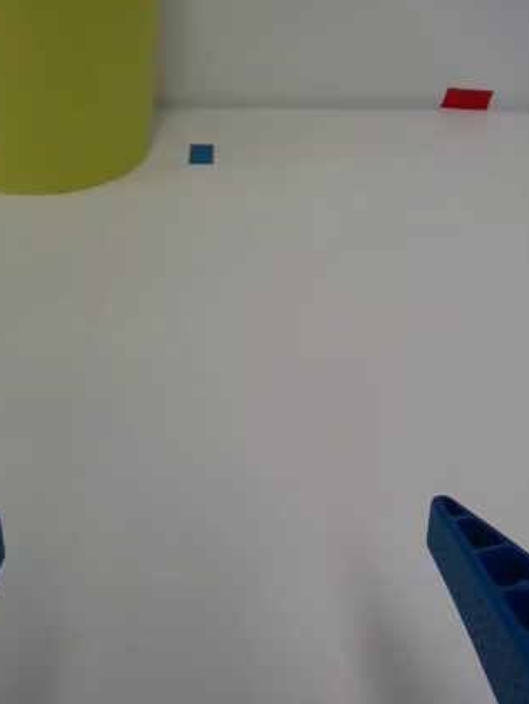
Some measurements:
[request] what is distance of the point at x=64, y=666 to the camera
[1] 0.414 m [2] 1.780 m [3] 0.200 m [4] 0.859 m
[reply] 3
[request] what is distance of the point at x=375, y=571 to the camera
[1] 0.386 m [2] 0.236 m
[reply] 2
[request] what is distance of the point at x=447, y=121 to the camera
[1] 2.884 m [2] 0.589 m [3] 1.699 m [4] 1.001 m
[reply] 2
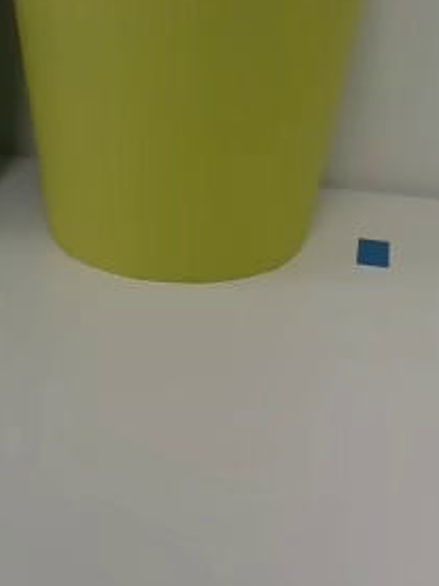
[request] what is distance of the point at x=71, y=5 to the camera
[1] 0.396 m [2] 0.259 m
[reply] 1
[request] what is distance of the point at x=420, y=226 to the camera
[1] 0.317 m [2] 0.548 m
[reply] 2
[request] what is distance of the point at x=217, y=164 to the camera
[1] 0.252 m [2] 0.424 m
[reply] 2
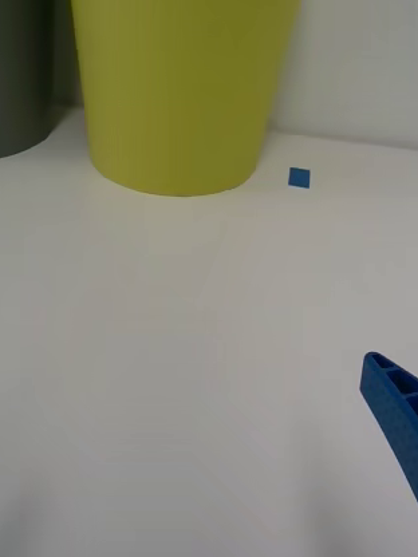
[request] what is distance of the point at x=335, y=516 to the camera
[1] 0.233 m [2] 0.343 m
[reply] 1
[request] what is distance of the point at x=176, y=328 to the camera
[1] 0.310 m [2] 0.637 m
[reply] 1
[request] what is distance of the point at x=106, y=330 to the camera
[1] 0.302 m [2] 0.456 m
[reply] 1
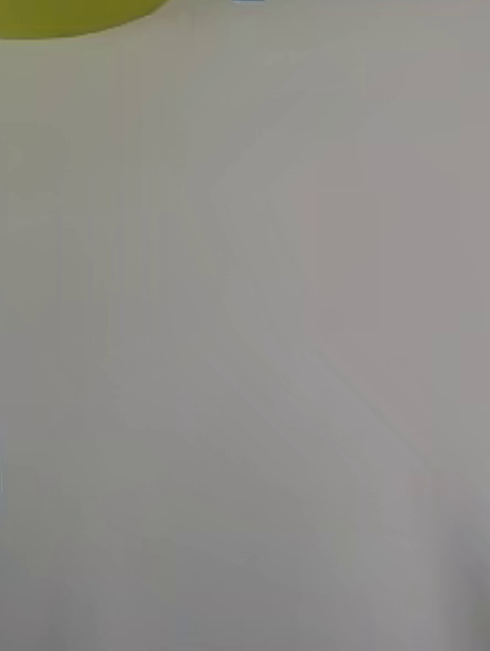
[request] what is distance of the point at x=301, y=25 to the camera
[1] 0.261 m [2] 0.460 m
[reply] 2
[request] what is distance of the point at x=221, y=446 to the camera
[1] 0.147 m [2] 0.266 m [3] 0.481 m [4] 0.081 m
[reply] 2
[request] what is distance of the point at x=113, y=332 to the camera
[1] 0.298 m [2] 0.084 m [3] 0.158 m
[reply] 1
